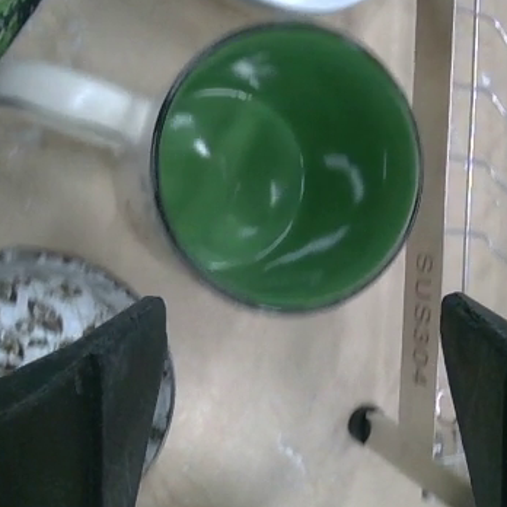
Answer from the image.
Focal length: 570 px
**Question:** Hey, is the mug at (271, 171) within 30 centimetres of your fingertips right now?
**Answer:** yes

